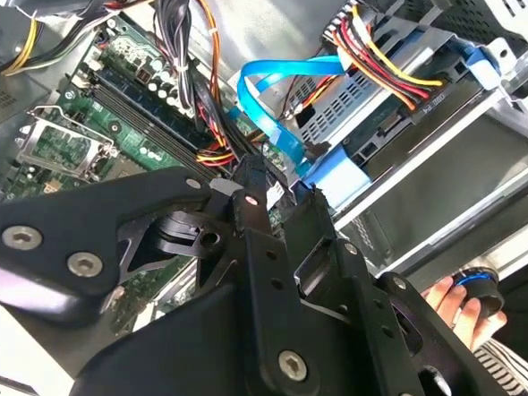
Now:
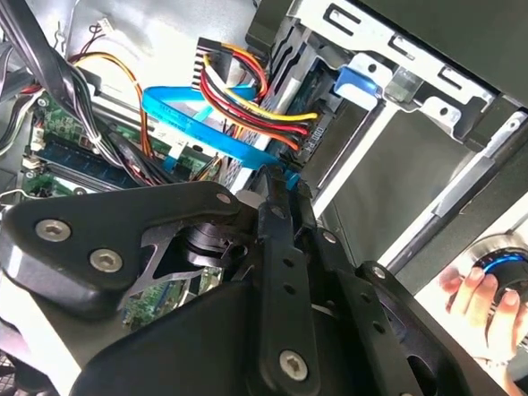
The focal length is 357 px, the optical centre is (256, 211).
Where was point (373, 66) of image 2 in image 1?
[505, 52]
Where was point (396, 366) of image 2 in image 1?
on the gripper
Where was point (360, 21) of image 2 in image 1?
[524, 7]
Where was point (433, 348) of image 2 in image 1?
on the gripper
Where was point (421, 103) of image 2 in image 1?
[524, 95]
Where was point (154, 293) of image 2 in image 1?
hidden
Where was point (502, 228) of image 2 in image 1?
hidden
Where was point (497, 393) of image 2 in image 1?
on the gripper
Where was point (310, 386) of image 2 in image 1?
on the gripper
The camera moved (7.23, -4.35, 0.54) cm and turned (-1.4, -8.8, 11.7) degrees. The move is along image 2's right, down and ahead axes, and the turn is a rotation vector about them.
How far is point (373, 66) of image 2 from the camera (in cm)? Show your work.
In image 1: (505, 52)
Lens distortion: small
With the camera's turn undone = (505, 52) rotated by (1.4, 8.8, -11.7) degrees = (555, -40)
Shift in x = 555 - 373 = 182 px
Pixels from centre = 555 - 256 = 299 px
Depth = (focal length × move right - pixels from centre × move ahead) / shift = (357 × 7.23 - 299 × 0.54) / 182 = (2581.11 - 161.46) / 182 = 2419.65 / 182 = 13.3 cm
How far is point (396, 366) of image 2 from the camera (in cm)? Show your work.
In image 1: it moves with the camera, so can't triangulate
Estimated depth ≈ 7.3 cm
